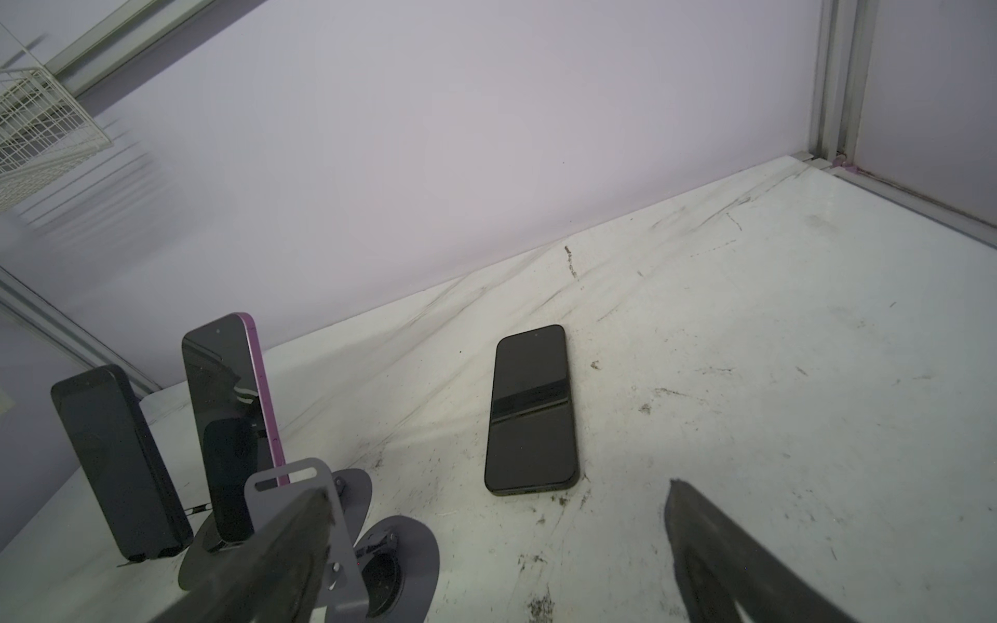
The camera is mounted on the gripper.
In the picture, does the grey phone stand near x=379, y=578 sit to the left or to the right of the jaws of the gripper?
[a] right
[b] left
Answer: [b] left
In which horizontal direction must the purple-edged phone near x=223, y=357 be translated to be centred in the frame?
[a] right
[b] left
Answer: [a] right
Should the gripper be moved down or up in the picture so that it moves toward the grey phone stand near x=379, y=578?
[a] up
[b] down
Answer: [b] down
